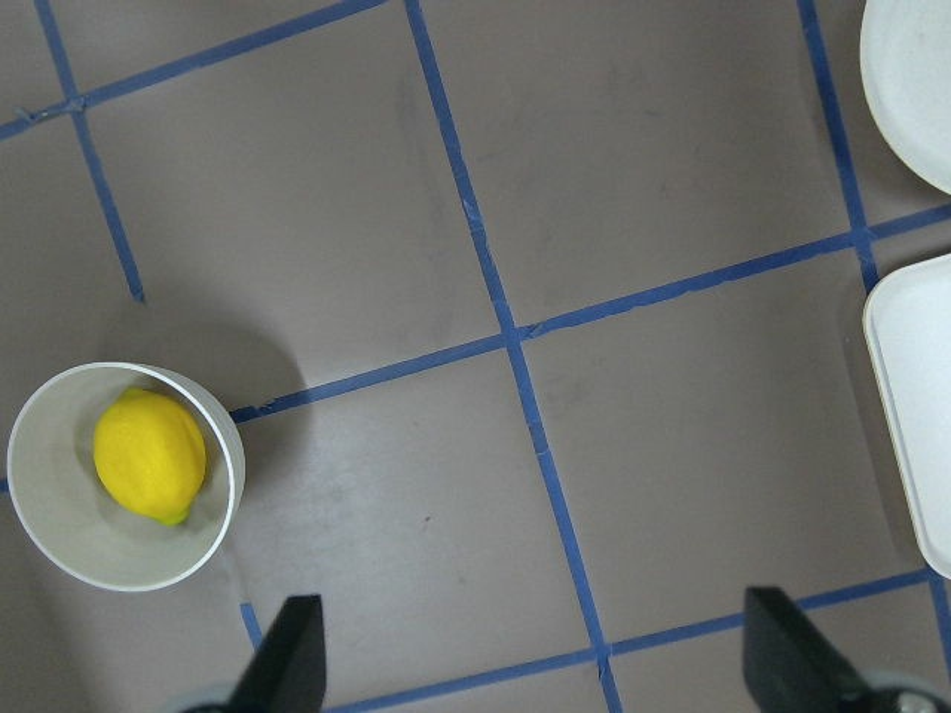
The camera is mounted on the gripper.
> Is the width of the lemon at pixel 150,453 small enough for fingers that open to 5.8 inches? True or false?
True.
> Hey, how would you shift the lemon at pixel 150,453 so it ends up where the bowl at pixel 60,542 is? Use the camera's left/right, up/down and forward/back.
2.6 inches left; 2.4 inches down; 0.4 inches forward.
